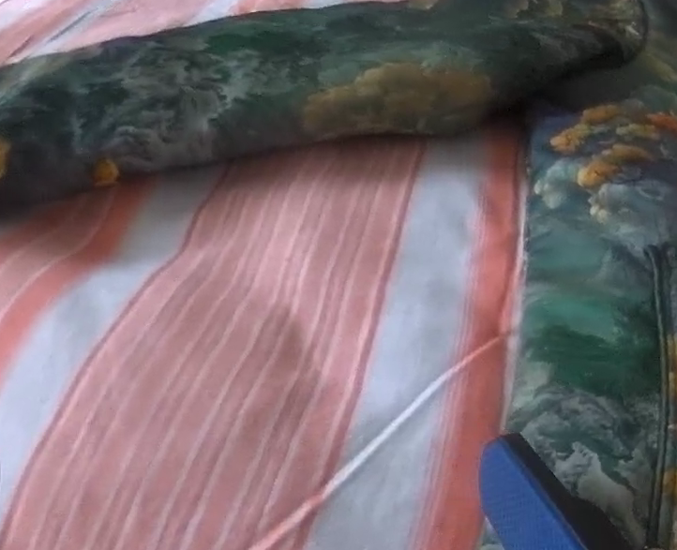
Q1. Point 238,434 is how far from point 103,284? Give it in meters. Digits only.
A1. 0.081

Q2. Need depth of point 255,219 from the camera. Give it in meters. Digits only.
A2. 0.218

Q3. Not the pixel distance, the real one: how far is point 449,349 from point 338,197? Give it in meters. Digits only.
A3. 0.079

